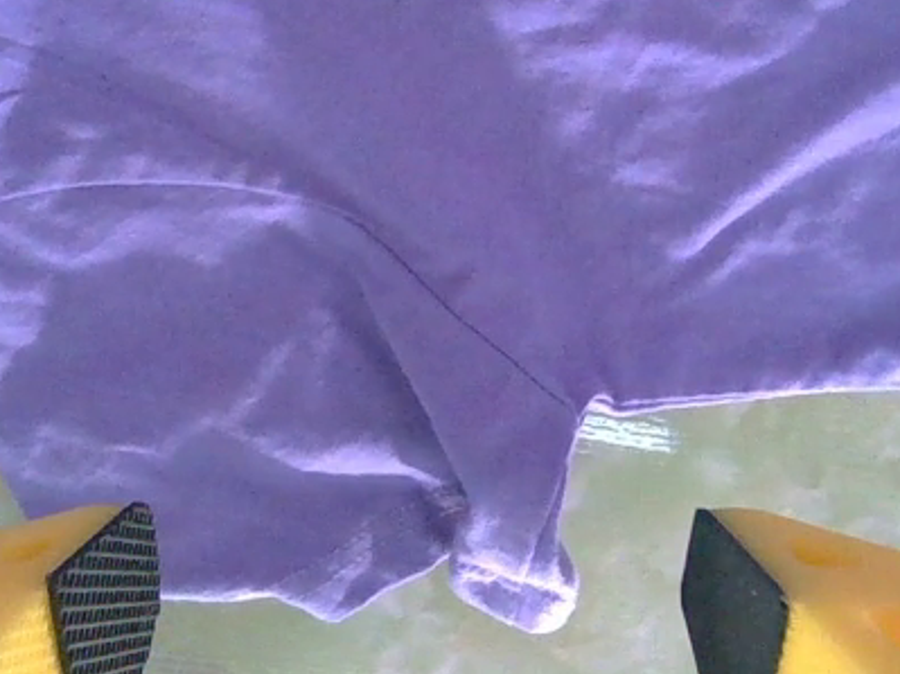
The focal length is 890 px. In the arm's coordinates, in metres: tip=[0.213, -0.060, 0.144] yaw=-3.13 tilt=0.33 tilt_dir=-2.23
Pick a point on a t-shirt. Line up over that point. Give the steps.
T-shirt: pixel (355, 82)
Spot straight below the gripper: (312, 204)
Gap right in the picture ≈ 0.011 m
Gap up in the picture ≈ 0.030 m
Picture right, in the arm's axes = (cos(yaw), sin(yaw)) = (cos(-3.13), sin(-3.13)) = (-1.000, -0.012)
Picture up, in the arm's axes = (-sin(yaw), cos(yaw)) = (0.012, -1.000)
Move = gap right * picture right + gap up * picture up = 0.011 * (-1.000, -0.012) + 0.030 * (0.012, -1.000) = (-0.011, -0.030) m
Target = tip + move = (0.213, -0.060) + (-0.011, -0.030) = (0.202, -0.090) m
Distance to move = sqrt((-0.011)^2 + (-0.030)^2) = 0.032 m
Lined up to begin with (within 0.02 m)? 0.032 >= 0.02, so no
